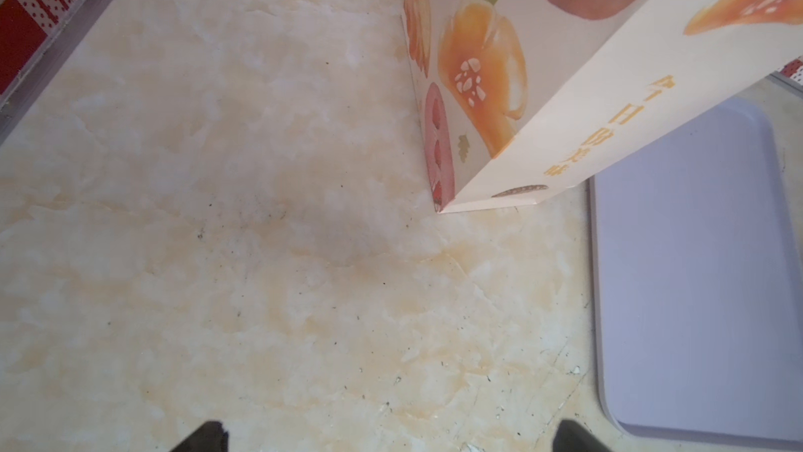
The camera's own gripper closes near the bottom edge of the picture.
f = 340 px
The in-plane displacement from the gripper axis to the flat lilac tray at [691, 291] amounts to 12.5 in to the right and 4.2 in down.
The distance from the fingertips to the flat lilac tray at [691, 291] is 16.0 in.
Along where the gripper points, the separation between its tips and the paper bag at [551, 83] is 4.7 in.
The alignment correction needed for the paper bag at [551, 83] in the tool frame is 3.2 in to the right and 3.2 in up.
